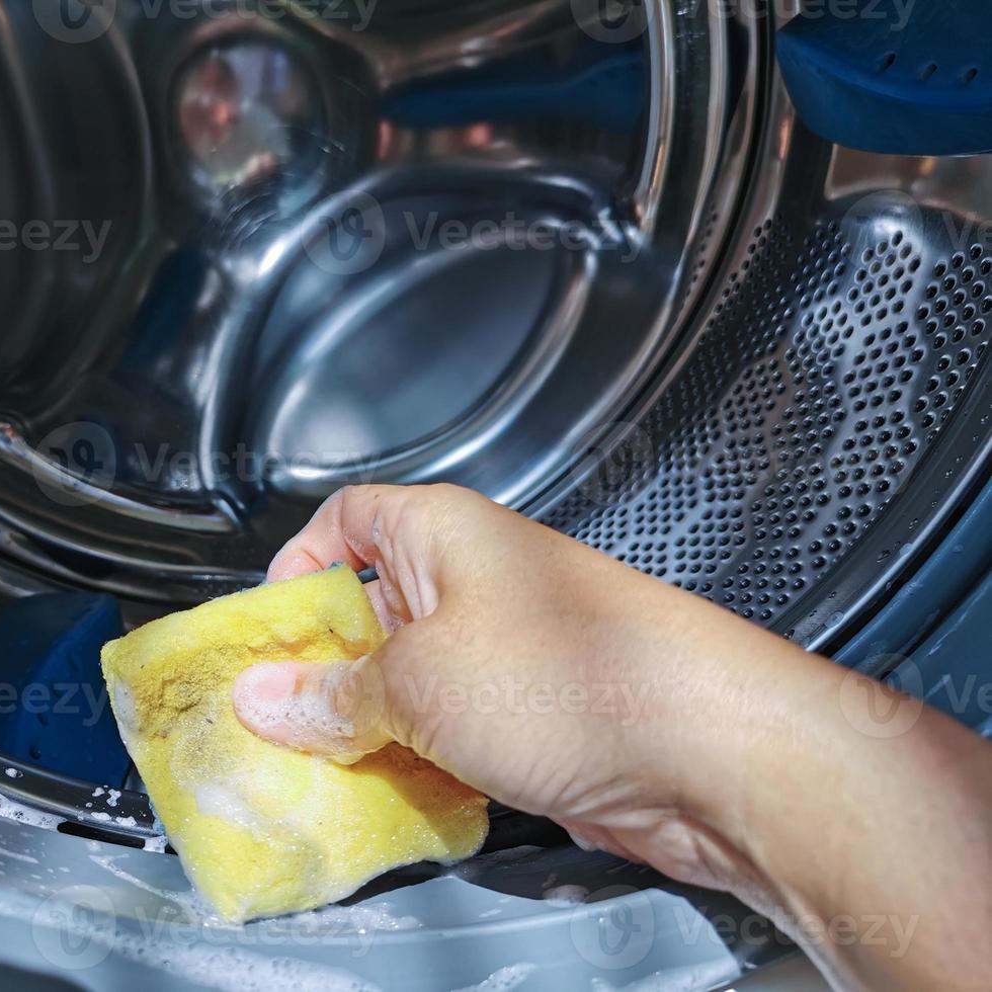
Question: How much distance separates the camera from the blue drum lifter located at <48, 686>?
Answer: Roughly 48.7 centimetres from the viewpoint.

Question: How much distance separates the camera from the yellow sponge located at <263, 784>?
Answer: Roughly 39.9 centimetres from the viewpoint.

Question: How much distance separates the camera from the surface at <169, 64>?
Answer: Roughly 63.6 centimetres from the viewpoint.

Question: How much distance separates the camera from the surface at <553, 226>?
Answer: Roughly 63.3 centimetres from the viewpoint.

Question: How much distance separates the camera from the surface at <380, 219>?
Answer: Roughly 65.9 centimetres from the viewpoint.

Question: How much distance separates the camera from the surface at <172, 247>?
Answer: Roughly 65.2 centimetres from the viewpoint.

